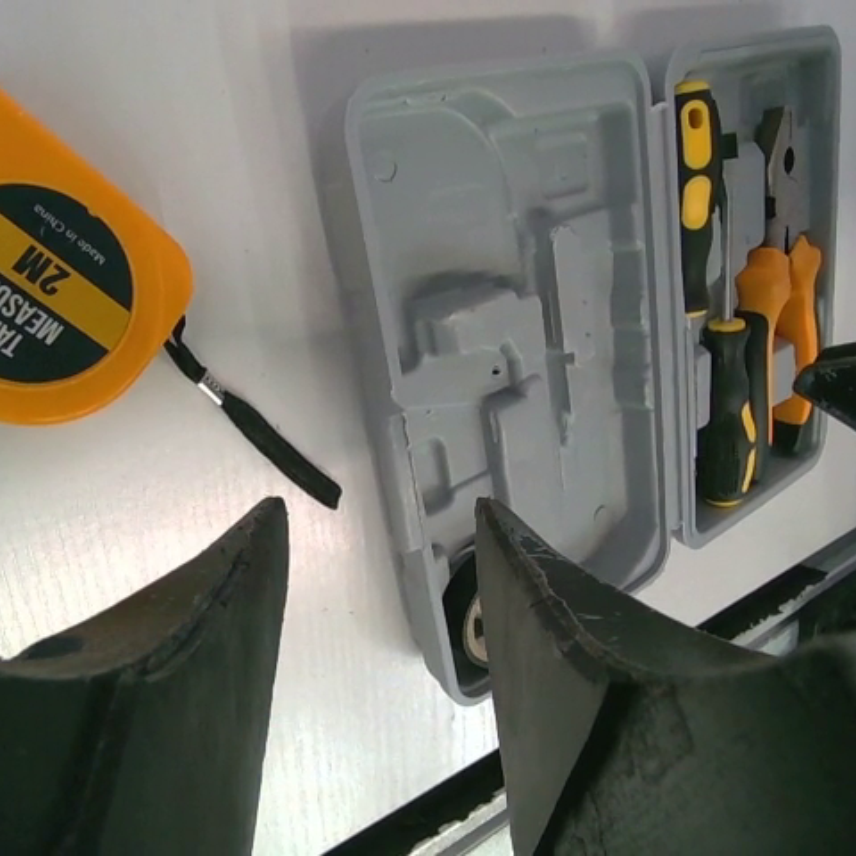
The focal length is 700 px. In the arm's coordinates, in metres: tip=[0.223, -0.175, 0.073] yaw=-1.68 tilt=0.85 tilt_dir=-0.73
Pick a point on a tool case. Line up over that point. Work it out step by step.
Tool case: at (502, 209)
Where the gripper would land: (261, 455)
Error right in the picture: about 0.087 m
Error up in the picture: about 0.072 m
Picture right, in the arm's axes = (cos(yaw), sin(yaw)) = (cos(-1.68), sin(-1.68)) = (-0.109, -0.994)
Picture up, in the arm's axes = (-sin(yaw), cos(yaw)) = (0.994, -0.109)
Move = error right * picture right + error up * picture up = 0.087 * (-0.109, -0.994) + 0.072 * (0.994, -0.109) = (0.062, -0.094) m
Goal = tip + move = (0.223, -0.175) + (0.062, -0.094) = (0.285, -0.269) m
Distance to move = sqrt(0.062^2 + (-0.094)^2) = 0.113 m
Lined up to begin with (within 0.02 m)? 0.113 >= 0.02, so no
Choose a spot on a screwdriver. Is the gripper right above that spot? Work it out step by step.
Screwdriver: at (699, 132)
Where the gripper would land: (261, 455)
Error right in the picture: about 0.159 m
Error up in the picture: about 0.100 m
Picture right, in the arm's axes = (cos(yaw), sin(yaw)) = (cos(-1.68), sin(-1.68)) = (-0.109, -0.994)
Picture up, in the arm's axes = (-sin(yaw), cos(yaw)) = (0.994, -0.109)
Move = error right * picture right + error up * picture up = 0.159 * (-0.109, -0.994) + 0.100 * (0.994, -0.109) = (0.082, -0.169) m
Goal = tip + move = (0.223, -0.175) + (0.082, -0.169) = (0.305, -0.344) m
Distance to move = sqrt(0.082^2 + (-0.169)^2) = 0.188 m
Lined up (within 0.02 m)? 0.188 >= 0.02, so no
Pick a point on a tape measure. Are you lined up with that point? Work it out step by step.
Tape measure: at (22, 289)
Where the gripper would land: (261, 455)
Error right in the picture: about -0.059 m
Error up in the picture: about 0.049 m
Picture right, in the arm's axes = (cos(yaw), sin(yaw)) = (cos(-1.68), sin(-1.68)) = (-0.109, -0.994)
Picture up, in the arm's axes = (-sin(yaw), cos(yaw)) = (0.994, -0.109)
Move = error right * picture right + error up * picture up = -0.059 * (-0.109, -0.994) + 0.049 * (0.994, -0.109) = (0.055, 0.053) m
Goal = tip + move = (0.223, -0.175) + (0.055, 0.053) = (0.278, -0.122) m
Distance to move = sqrt(0.055^2 + 0.053^2) = 0.076 m
Lined up (within 0.02 m)? 0.076 >= 0.02, so no
